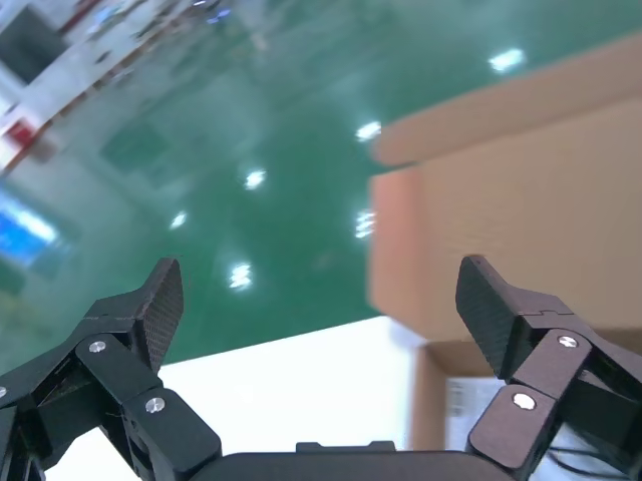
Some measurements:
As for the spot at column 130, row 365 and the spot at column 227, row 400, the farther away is the spot at column 227, row 400.
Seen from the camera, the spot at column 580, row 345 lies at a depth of 0.100 m.
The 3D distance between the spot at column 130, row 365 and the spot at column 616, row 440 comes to 0.105 m.
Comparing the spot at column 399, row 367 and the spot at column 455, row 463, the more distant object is the spot at column 399, row 367.
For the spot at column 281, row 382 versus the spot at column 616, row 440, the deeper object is the spot at column 281, row 382.
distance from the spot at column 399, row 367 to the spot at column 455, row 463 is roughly 0.345 m
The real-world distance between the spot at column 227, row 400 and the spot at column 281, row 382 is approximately 0.069 m.
